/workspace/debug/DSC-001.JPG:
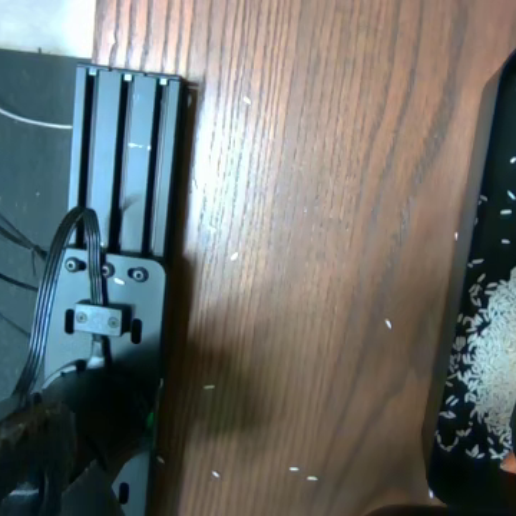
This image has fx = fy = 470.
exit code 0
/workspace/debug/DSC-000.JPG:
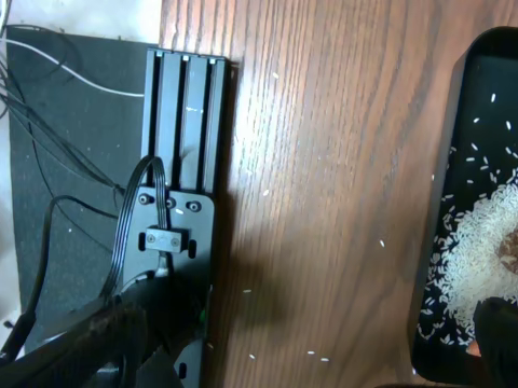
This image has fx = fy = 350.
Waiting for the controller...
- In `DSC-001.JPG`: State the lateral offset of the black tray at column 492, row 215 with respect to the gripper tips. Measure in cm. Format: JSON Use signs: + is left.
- {"left_cm": -12.1}
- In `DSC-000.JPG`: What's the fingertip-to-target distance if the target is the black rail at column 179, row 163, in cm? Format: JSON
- {"result_cm": 20.8}
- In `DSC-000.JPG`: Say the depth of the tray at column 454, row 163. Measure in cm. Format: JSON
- {"result_cm": 28.3}
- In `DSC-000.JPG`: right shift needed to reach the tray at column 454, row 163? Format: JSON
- {"result": true}
